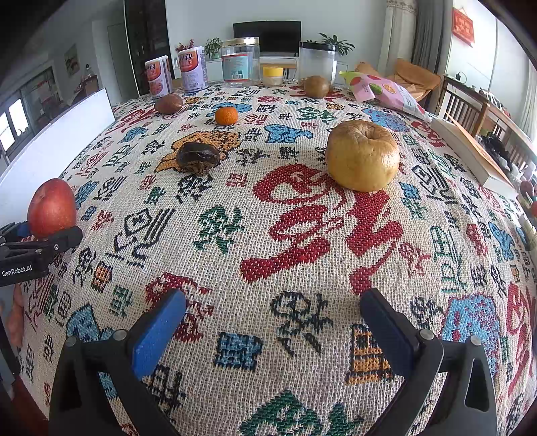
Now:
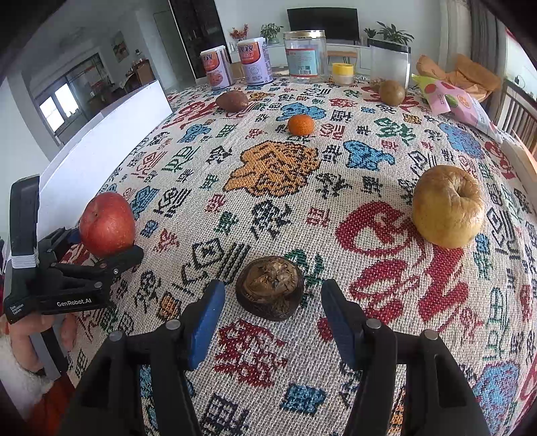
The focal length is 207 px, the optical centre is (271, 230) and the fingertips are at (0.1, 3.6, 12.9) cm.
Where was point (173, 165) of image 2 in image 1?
[113, 161]
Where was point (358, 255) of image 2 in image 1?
[275, 204]
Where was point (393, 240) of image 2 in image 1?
[310, 190]
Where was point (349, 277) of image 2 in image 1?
[268, 222]
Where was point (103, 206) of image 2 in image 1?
[49, 188]
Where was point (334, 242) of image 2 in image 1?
[252, 196]
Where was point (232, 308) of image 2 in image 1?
[158, 264]
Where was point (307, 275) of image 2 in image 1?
[227, 224]
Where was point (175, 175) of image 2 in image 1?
[113, 168]
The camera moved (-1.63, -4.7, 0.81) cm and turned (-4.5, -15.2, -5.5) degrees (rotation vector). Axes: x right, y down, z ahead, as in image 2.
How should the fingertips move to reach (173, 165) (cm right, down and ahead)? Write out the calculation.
Same point in image 1: (113, 161)
Lens distortion: too large to triangulate
Depth ≈ 25.1 cm
Right of the camera ≈ -13.4 cm
Down from the camera ≈ -8.9 cm
From the fingertips = (right, down, depth) - fingertips = (-13.4, -8.9, 25.1) - (0.1, 3.6, 12.9) = (-13.5, -12.5, 12.2) cm
Would closing now pinch that exact spot? no
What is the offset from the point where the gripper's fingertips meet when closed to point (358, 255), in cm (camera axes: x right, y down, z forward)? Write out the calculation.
Same point in image 1: (275, 204)
Lens distortion: small
Without the rotation = (275, 204) rotated by (4.5, 15.2, 5.5) degrees = (335, 189)
Shift in y = 189 - 255 = -66 px
Pixels from centre = 189 - 230 = -41 px
Depth = (focal length × move down - pixels from centre × move ahead) / shift = (207 × (-4.7) - (-41) × 0.81) / (-66) = (-972.9 - (-33.21)) / (-66) = -939.69 / (-66) = 14.2 cm
Right of the camera ≈ 6.4 cm
Down from the camera ≈ 1.8 cm
From the fingertips = (right, down, depth) - fingertips = (6.4, 1.8, 14.2) - (0.1, 3.6, 12.9) = (6.3, -1.8, 1.3) cm
Would closing now pinch that exact spot? no
